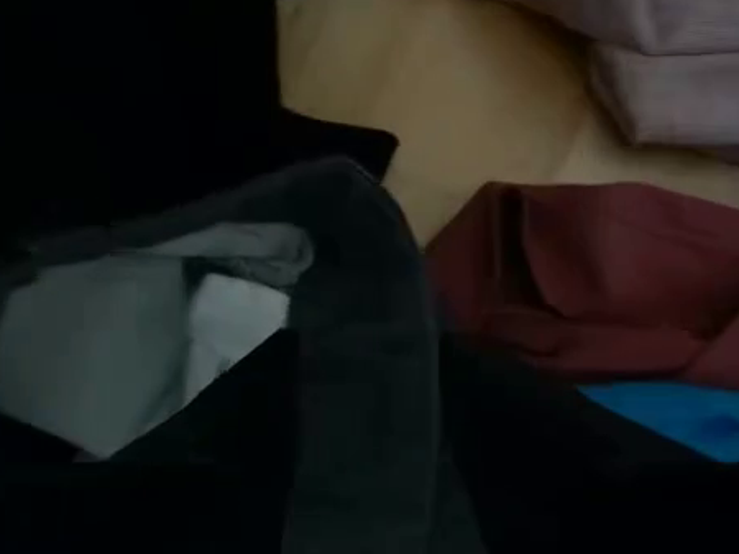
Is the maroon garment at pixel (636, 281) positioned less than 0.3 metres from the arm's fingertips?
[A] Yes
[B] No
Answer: A
